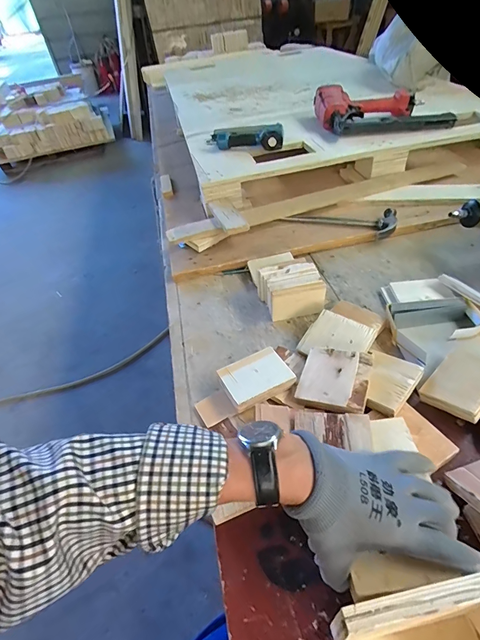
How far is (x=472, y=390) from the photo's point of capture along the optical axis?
1.391ft

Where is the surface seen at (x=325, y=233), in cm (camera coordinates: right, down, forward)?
(18.3, -18.5, 74.0)

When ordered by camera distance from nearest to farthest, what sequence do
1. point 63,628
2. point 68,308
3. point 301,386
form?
point 301,386 < point 63,628 < point 68,308

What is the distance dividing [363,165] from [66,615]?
4.432ft

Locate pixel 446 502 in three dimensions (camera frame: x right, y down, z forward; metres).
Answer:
(0.195, 0.172, 0.327)

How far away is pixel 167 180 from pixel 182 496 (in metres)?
0.967

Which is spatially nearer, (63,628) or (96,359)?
(63,628)

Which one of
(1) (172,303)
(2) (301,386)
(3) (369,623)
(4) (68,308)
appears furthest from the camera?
(4) (68,308)

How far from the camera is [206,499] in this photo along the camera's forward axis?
0.881ft

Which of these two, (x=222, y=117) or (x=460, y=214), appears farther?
(x=222, y=117)

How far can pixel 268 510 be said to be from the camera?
1.261 ft

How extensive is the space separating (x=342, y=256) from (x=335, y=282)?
8.9 cm

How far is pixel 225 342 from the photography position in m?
0.578

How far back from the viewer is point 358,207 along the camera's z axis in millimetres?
805

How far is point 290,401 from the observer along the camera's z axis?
0.470 meters

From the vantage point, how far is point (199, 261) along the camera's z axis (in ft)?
2.402

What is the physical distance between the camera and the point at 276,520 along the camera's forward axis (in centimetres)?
37.5

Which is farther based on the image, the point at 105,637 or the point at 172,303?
the point at 105,637

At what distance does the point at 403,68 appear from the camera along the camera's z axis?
3.550ft

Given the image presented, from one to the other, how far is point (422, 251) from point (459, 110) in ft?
1.794

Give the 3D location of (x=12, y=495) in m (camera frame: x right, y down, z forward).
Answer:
(-0.161, 0.125, 0.246)

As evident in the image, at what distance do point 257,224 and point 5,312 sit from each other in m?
1.445
